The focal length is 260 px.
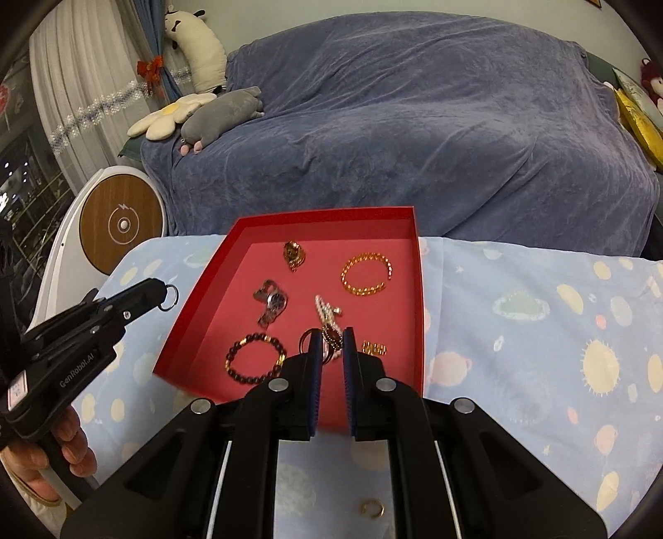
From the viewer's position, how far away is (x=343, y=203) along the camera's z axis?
2.581 feet

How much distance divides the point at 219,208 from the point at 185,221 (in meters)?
0.271

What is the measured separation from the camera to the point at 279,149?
0.761 metres

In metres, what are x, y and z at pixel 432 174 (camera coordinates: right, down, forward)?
(0.282, -0.265, 0.638)

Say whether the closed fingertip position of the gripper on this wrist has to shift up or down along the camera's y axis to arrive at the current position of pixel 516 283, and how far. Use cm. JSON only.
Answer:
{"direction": "up", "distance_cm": 2.1}

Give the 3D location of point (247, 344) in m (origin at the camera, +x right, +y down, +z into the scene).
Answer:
(-0.091, 0.081, 0.257)

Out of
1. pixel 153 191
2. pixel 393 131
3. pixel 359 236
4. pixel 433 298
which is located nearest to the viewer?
pixel 433 298

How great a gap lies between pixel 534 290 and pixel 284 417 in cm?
28.5

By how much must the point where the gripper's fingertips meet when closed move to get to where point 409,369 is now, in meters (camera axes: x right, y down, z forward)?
(0.067, 0.051, 0.076)

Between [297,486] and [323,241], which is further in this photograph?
[323,241]

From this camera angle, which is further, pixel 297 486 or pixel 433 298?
pixel 433 298

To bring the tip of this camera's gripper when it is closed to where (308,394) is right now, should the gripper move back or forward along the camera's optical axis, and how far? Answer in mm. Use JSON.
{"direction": "back", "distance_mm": 51}

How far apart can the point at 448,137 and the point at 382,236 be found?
486 millimetres

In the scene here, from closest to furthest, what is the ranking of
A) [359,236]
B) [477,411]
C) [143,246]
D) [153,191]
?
[477,411] → [359,236] → [143,246] → [153,191]

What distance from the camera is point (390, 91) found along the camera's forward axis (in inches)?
32.12

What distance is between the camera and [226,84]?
1183 millimetres

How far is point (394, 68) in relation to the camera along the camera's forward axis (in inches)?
30.48

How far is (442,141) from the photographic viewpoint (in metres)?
0.590

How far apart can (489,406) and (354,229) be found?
253 mm

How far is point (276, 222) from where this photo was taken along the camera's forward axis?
13.34 inches

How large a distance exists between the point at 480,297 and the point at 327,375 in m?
0.172

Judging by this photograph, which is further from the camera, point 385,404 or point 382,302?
point 382,302

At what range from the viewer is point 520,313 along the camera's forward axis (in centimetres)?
20.7

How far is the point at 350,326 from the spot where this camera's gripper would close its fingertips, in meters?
0.124

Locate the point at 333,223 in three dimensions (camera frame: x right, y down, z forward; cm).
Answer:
(0.3, -5.9, 32.4)

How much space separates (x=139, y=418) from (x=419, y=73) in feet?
4.110

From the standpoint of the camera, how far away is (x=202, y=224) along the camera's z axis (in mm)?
1039
